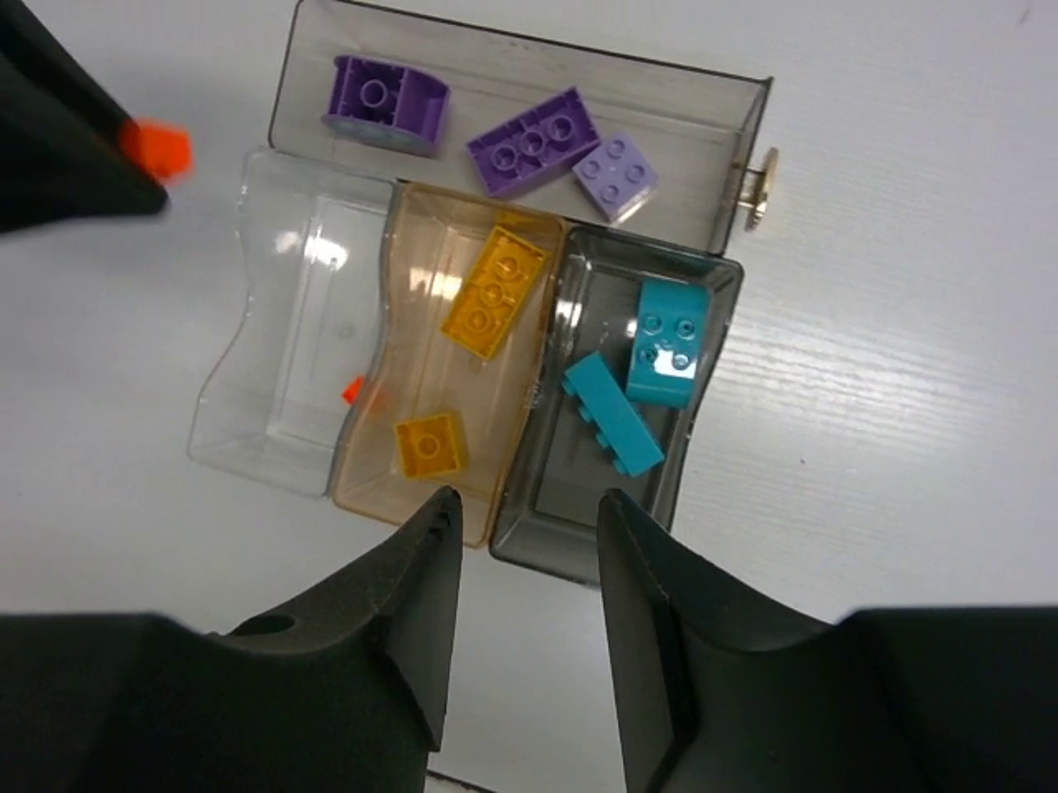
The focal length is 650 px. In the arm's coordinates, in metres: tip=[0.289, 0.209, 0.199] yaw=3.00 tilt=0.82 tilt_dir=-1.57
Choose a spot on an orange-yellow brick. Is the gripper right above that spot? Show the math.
Orange-yellow brick: pixel (486, 306)
Going straight down, the gripper lands at: (590, 430)
Error right in the image ≈ -0.053 m
Error up in the image ≈ 0.067 m
Image right, in the arm's axes = (cos(yaw), sin(yaw)) = (cos(3.00), sin(3.00)) = (-0.990, 0.141)
Image up, in the arm's axes = (-sin(yaw), cos(yaw)) = (-0.141, -0.990)
Move = error right × image right + error up × image up = -0.053 × (-0.990, 0.141) + 0.067 × (-0.141, -0.990) = (0.043, -0.074) m
Goal = tip + move = (0.289, 0.209) + (0.043, -0.074) = (0.332, 0.135) m
Length of the move = √(0.043² + (-0.074)²) = 0.086 m
Lined up (within 0.02 m)? 0.086 ≥ 0.02, so no
